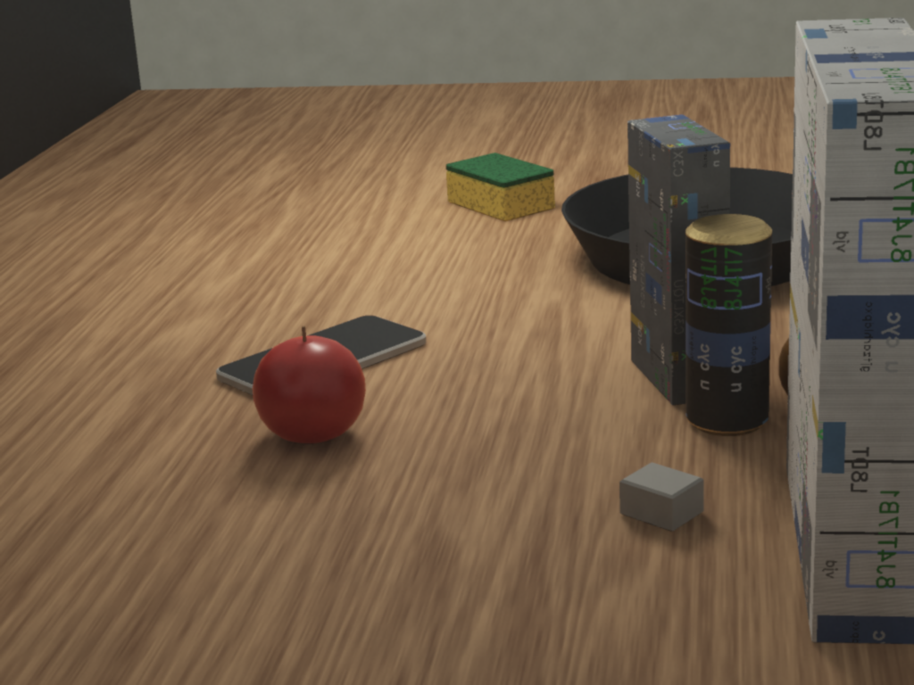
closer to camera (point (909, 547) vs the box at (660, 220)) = Point (909, 547).
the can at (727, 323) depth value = 99.8 cm.
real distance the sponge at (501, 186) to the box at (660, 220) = 44.3 cm.
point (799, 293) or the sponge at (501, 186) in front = Point (799, 293).
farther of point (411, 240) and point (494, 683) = Point (411, 240).
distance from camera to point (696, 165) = 102.4 cm.
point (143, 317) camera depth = 130.2 cm.
